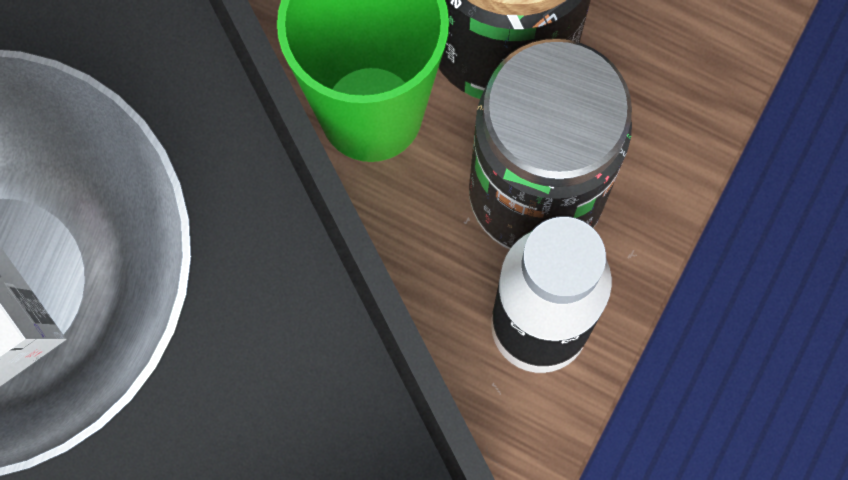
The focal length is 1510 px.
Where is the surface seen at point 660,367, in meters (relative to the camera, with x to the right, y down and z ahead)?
(0.217, 0.117, 1.382)

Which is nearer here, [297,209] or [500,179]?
[500,179]

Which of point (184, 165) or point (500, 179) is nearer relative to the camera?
point (500, 179)

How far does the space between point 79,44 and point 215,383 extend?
0.173 metres

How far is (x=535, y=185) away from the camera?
582 millimetres

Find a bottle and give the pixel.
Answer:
(550, 295)

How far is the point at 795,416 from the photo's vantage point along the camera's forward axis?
137.0cm

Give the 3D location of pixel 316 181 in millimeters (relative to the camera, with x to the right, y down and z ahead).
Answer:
(-43, -23, 605)

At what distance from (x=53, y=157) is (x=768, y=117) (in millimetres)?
924

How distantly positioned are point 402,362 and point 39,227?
18.3cm

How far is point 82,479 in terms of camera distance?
645 mm

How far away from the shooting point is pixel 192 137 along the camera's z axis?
0.686 meters

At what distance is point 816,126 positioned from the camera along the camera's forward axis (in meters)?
1.444

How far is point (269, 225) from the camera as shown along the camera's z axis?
0.675 m

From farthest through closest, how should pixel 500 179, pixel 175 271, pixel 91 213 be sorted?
pixel 91 213 > pixel 175 271 > pixel 500 179

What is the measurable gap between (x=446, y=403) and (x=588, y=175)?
0.339 feet

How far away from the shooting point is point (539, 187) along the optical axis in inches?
22.93

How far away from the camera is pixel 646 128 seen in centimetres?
69.1
